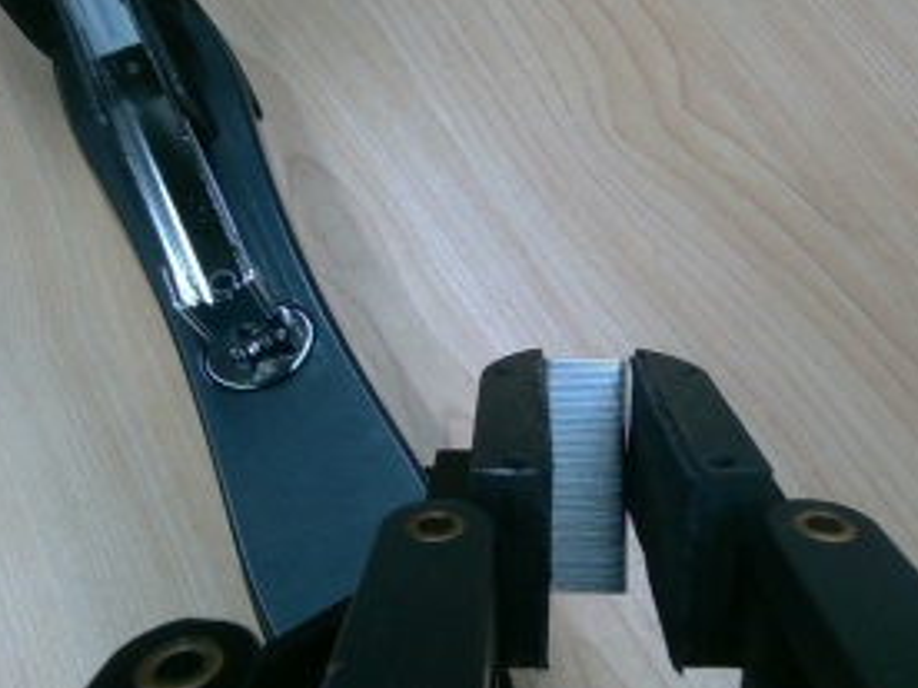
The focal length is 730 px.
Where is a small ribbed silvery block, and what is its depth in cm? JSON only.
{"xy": [583, 380], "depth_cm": 10.4}
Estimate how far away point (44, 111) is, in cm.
23.0
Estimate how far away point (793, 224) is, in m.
0.223
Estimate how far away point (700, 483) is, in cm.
7.4
